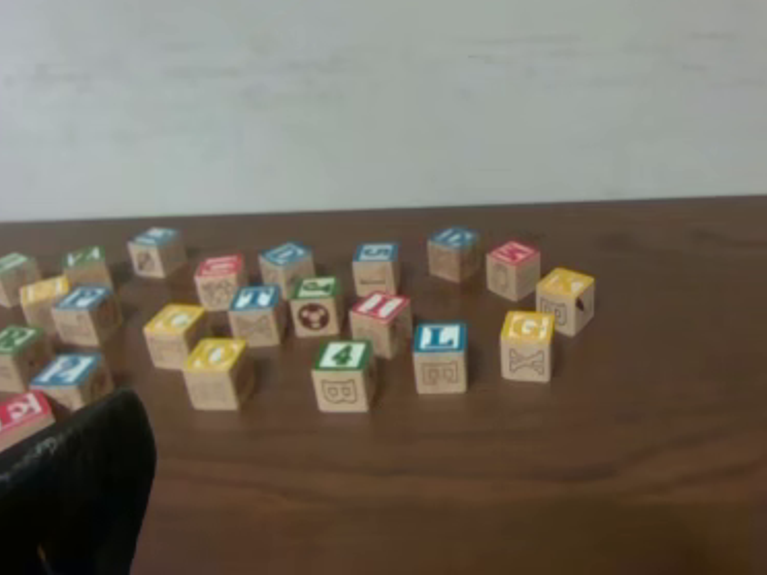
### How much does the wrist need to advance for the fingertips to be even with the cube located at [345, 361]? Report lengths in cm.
24.1 centimetres

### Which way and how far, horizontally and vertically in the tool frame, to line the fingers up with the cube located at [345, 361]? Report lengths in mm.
Left by 78 millimetres / down by 174 millimetres

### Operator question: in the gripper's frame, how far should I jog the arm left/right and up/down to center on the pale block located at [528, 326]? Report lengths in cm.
Right by 2.9 centimetres / down by 16.9 centimetres

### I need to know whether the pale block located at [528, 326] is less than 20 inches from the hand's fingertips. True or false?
True

